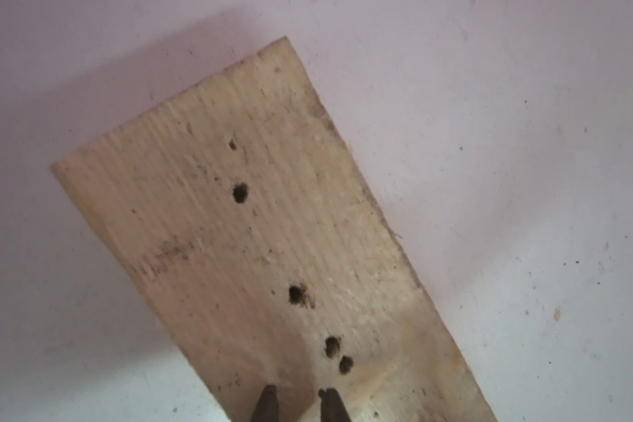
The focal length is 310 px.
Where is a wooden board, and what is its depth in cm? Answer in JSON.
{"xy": [216, 256], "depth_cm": 9.6}
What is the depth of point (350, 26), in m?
0.15
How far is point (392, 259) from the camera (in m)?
0.12
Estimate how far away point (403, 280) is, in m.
0.12
